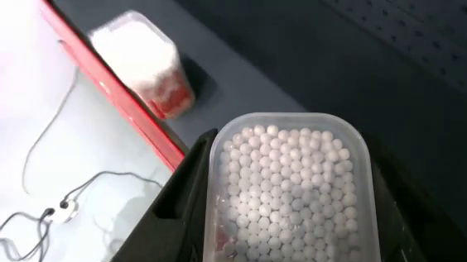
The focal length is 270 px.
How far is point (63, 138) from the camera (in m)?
1.317
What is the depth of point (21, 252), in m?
1.173
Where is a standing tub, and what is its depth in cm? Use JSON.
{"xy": [142, 62], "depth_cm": 27.0}
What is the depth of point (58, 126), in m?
1.329
